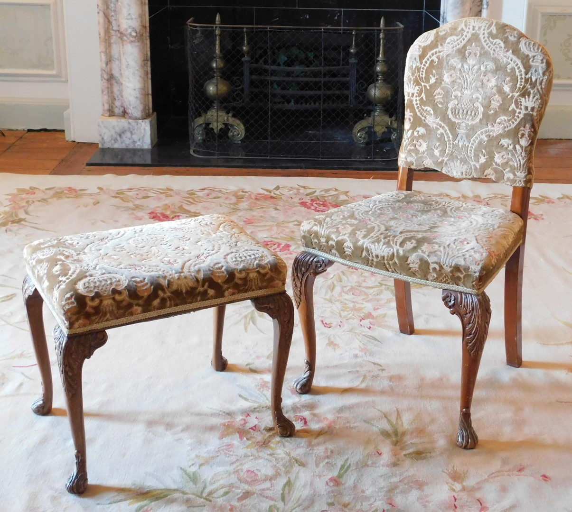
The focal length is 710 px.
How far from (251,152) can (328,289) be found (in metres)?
1.64

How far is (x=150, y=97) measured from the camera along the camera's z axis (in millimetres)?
3744

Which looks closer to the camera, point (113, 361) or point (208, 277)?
point (208, 277)

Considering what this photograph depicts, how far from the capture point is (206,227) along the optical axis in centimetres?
154

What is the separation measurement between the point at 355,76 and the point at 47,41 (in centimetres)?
178

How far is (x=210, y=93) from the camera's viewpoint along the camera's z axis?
145 inches

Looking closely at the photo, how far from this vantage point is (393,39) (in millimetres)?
3871

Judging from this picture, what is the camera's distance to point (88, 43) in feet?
12.1

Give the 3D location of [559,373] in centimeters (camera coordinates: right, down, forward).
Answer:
(69, 29, 178)

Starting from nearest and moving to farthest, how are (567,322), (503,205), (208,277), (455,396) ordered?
(208,277) < (455,396) < (567,322) < (503,205)

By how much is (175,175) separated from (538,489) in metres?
2.40

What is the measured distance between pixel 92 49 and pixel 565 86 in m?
2.62

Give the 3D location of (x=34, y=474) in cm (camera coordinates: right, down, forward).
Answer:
(-49, 43, 140)

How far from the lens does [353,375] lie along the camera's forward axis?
177 cm

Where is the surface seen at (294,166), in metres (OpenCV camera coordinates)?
(0.04, -0.44, 3.53)

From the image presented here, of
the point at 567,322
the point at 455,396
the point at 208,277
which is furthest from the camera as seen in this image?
the point at 567,322

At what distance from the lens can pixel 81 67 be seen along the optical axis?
148 inches

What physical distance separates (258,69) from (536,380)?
108 inches

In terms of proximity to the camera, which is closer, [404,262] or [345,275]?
[404,262]

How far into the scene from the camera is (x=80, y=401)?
51.5 inches

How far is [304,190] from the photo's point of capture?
3.16 meters

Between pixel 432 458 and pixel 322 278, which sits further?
pixel 322 278

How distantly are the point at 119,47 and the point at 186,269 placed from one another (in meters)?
2.59
